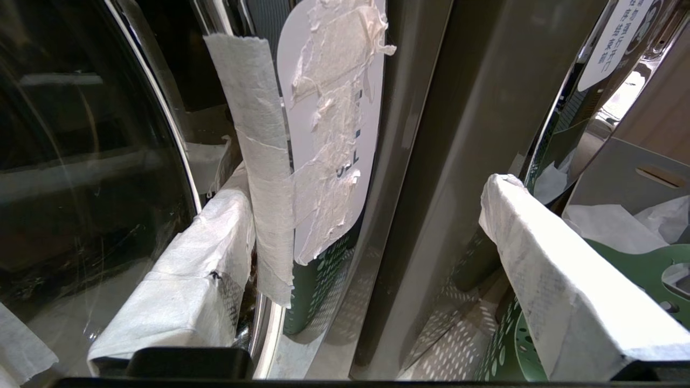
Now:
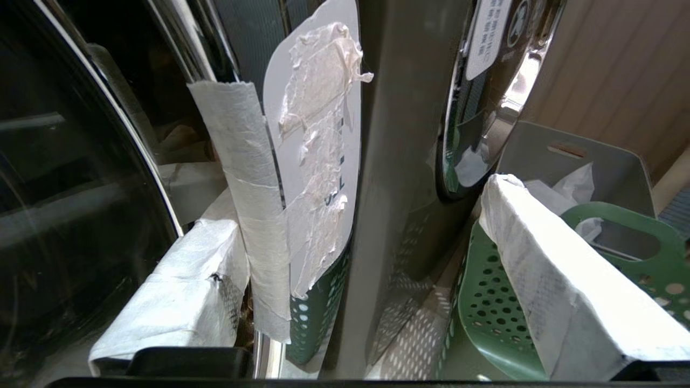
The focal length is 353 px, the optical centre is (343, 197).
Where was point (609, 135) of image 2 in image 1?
out of view
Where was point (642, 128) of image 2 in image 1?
out of view
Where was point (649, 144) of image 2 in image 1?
out of view
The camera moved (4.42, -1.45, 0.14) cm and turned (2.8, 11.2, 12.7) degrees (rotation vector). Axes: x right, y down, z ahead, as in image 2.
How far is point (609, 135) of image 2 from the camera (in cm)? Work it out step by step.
Same point in image 1: out of view, so can't triangulate
Depth by eye ≈ 68.6 cm
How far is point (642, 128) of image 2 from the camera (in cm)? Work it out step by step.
Same point in image 1: out of view, so can't triangulate
Depth by eye ≈ 65.7 cm
